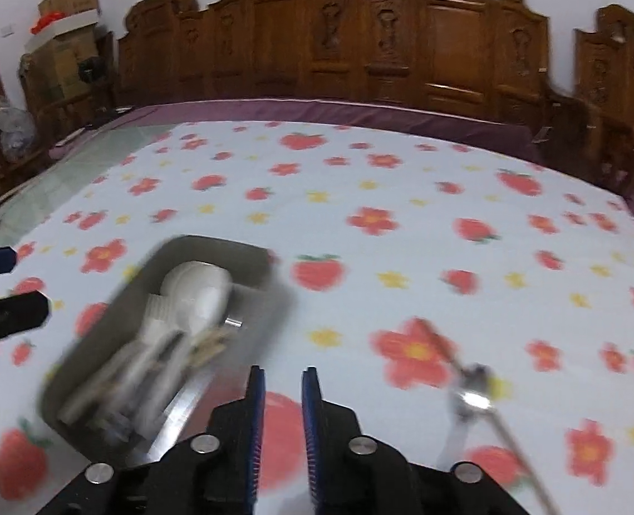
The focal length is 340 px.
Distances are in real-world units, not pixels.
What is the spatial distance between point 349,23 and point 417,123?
1.682 feet

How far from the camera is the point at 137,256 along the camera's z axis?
1.245 feet

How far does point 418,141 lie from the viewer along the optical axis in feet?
1.94

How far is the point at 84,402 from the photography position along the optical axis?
0.678 feet

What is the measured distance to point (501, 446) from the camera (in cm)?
19.5

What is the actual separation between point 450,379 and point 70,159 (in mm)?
1013

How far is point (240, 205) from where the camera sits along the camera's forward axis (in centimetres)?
44.7

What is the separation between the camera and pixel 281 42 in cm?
121.7

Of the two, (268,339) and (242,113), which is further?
(242,113)

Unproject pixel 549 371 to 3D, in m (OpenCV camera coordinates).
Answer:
(0.206, 0.091, 0.237)

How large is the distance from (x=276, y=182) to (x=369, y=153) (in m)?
0.17

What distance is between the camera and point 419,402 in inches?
9.06

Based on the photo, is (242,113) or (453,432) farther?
(242,113)

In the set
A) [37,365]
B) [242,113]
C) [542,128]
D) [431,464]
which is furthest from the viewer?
[242,113]

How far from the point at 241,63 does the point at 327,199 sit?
47.97 inches

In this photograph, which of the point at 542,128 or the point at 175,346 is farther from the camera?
the point at 542,128

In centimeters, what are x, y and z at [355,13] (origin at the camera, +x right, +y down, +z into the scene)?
(17.2, -93.2, 106.1)

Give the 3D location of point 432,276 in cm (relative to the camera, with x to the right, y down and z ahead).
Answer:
(11.5, 1.7, 32.8)

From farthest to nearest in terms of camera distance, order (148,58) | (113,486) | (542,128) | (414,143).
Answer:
(148,58)
(542,128)
(414,143)
(113,486)

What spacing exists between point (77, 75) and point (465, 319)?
7.039ft

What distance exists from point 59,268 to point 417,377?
461 mm

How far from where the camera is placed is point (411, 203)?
0.43 m

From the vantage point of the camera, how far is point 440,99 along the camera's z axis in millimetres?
1087
